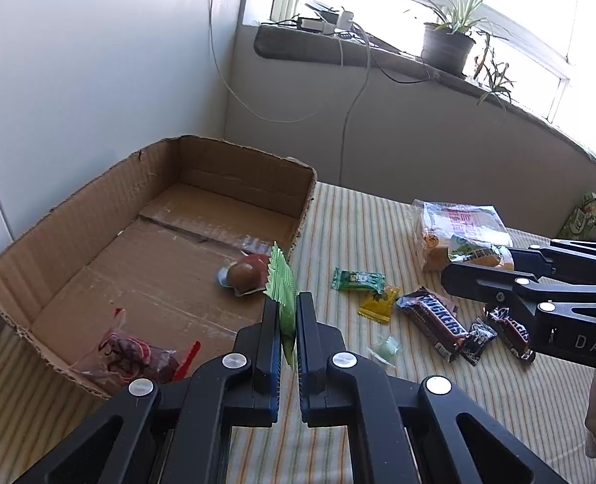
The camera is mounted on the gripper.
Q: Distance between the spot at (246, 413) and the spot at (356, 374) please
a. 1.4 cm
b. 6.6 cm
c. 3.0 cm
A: c. 3.0 cm
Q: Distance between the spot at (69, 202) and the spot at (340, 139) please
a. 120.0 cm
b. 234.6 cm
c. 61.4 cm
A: c. 61.4 cm
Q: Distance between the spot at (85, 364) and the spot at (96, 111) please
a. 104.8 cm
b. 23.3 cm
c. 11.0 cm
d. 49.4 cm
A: b. 23.3 cm
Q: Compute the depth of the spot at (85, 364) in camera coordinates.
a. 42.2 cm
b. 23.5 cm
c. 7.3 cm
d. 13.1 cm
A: d. 13.1 cm
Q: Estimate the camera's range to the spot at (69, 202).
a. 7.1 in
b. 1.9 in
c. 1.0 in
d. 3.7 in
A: a. 7.1 in
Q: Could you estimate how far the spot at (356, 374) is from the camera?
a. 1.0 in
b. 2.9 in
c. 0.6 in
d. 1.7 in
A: b. 2.9 in
